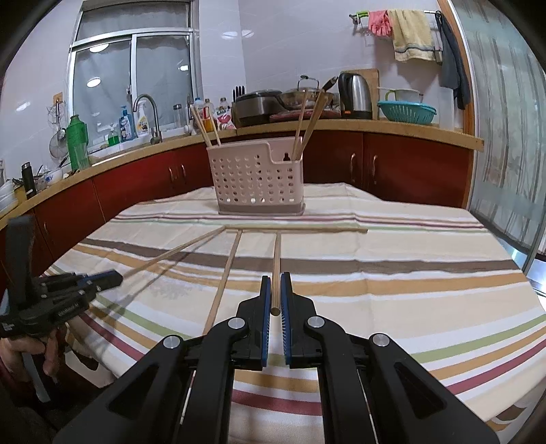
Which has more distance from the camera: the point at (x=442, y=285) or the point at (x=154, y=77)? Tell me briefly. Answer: It's the point at (x=154, y=77).
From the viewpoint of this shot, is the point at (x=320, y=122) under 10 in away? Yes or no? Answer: No
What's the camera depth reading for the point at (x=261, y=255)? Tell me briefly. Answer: About 11.6 in.
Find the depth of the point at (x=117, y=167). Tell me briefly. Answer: Looks like 26.3 in.
